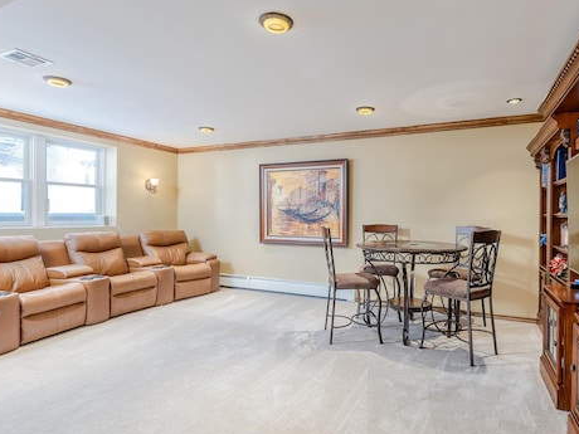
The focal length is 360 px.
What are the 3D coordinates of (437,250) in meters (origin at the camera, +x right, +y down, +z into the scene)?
(1.34, 0.31, 3.07)

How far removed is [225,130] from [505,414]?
4.52m

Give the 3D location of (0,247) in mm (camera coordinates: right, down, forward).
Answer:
(-2988, 324, 4040)

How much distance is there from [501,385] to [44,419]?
299 centimetres

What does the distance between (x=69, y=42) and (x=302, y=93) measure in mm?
1855

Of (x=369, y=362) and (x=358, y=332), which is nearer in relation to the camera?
(x=369, y=362)

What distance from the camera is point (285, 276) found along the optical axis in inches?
221

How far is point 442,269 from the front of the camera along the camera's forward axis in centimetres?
398

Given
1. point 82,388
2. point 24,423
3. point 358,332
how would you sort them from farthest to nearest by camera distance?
point 358,332 → point 82,388 → point 24,423

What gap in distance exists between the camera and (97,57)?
286cm

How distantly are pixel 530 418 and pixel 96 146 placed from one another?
606 cm

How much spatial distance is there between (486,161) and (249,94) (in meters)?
2.87

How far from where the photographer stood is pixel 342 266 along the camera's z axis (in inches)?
201

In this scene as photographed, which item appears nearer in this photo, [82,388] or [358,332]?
[82,388]

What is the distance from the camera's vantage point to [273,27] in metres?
2.20

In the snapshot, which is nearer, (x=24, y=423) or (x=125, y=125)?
(x=24, y=423)

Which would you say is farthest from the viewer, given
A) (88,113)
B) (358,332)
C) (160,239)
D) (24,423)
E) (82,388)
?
(160,239)

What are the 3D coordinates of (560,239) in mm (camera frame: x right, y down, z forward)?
(2626, 219, 3179)

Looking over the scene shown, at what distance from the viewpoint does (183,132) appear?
5.37m

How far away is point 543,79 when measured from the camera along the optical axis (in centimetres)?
284

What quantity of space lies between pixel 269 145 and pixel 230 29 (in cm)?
339

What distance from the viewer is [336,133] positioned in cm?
513

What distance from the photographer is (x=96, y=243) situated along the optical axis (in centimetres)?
490
